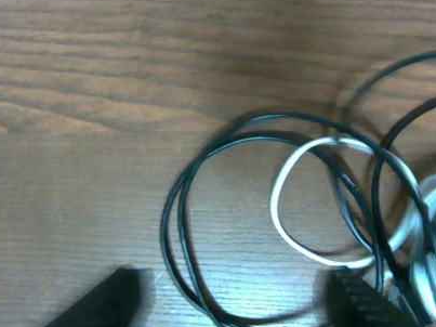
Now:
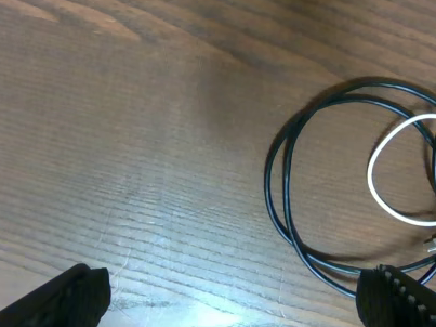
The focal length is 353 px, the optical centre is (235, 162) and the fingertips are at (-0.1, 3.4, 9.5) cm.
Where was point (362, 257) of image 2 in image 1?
[293, 313]
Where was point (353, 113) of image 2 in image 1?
[243, 154]
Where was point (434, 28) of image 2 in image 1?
[310, 44]
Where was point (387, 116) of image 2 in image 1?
[281, 149]
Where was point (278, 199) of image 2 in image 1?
[182, 266]
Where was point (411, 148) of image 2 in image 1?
[317, 178]
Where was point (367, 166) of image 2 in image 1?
[270, 210]
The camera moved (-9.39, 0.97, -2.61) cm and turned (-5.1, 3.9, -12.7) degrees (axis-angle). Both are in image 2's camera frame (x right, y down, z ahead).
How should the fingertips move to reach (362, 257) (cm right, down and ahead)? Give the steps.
In image 1: (293, 313)
Lens distortion: small
With the camera's turn undone = (293, 313) rotated by (5.1, -3.9, 12.7) degrees = (237, 283)
Shift in x = 237 - 362 = -125 px
Pixels from centre = 237 - 235 = 2 px
Depth = (focal length × move right - pixels from centre × move ahead) / shift = (353 × (-9.39) - 2 × (-2.61)) / (-125) = (-3314.67 - (-5.22)) / (-125) = -3309.45 / (-125) = 26.5 cm
Right of the camera = (x - centre x) × depth / focal length = (362 - 235) × 26.5 / 353 = 9.5 cm
Down from the camera = (y - centre y) × depth / focal length = (257 - 162) × 26.5 / 353 = 7.1 cm
Offset = (right, down, depth) - fingertips = (9.5, 7.1, 26.5) - (-0.1, 3.4, 9.5) = (9.6, 3.7, 17.0) cm
Between the fingers? no
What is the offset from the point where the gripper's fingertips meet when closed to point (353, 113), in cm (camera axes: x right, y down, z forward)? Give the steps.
In image 1: (243, 154)
Lens distortion: small
With the camera's turn undone = (243, 154) rotated by (5.1, -3.9, 12.7) degrees = (224, 122)
Shift in x = 224 - 353 = -129 px
Pixels from centre = 224 - 235 = -11 px
Depth = (focal length × move right - pixels from centre × move ahead) / shift = (353 × (-9.39) - (-11) × (-2.61)) / (-129) = (-3314.67 - 28.71) / (-129) = -3343.38 / (-129) = 25.9 cm
Right of the camera = (x - centre x) × depth / focal length = (353 - 235) × 25.9 / 353 = 8.7 cm
Down from the camera = (y - centre y) × depth / focal length = (113 - 162) × 25.9 / 353 = -3.6 cm
Offset = (right, down, depth) - fingertips = (8.7, -3.6, 25.9) - (-0.1, 3.4, 9.5) = (8.8, -7.0, 16.4) cm
Between the fingers? no
